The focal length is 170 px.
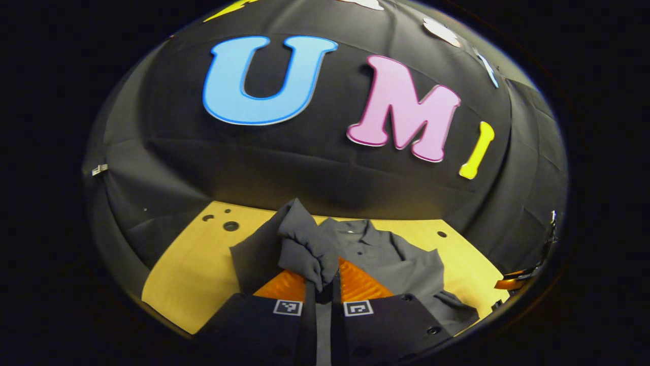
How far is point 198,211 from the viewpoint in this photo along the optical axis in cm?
45.3

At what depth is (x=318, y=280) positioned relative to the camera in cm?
9.7

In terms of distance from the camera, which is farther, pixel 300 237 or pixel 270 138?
pixel 270 138

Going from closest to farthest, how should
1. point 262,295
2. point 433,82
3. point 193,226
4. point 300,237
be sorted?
point 262,295, point 300,237, point 433,82, point 193,226

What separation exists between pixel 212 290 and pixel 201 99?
0.511m

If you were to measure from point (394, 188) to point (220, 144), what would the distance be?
1.809 ft

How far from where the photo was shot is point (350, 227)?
535 millimetres

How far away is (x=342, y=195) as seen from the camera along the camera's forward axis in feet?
1.699

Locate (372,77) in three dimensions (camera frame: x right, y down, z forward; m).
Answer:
(0.121, -0.308, 0.303)

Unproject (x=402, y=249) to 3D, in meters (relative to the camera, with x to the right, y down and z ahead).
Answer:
(0.243, 0.223, 0.430)

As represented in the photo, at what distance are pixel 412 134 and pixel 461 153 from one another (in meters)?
0.265

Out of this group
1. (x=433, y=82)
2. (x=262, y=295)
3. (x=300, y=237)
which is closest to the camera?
(x=262, y=295)

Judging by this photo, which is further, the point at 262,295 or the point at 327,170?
the point at 327,170

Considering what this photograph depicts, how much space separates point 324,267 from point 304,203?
16.96 inches

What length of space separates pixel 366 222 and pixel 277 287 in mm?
525

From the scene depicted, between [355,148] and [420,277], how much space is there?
1.448 ft

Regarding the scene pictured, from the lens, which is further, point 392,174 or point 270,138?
point 392,174

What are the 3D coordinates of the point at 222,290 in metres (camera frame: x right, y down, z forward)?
(-0.209, 0.242, 0.216)

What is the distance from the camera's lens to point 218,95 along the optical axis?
278 millimetres

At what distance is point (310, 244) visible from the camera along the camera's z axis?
12.4cm

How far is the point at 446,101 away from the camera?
31.8cm

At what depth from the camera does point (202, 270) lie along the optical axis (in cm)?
24.5

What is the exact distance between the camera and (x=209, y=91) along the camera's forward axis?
26.5 centimetres
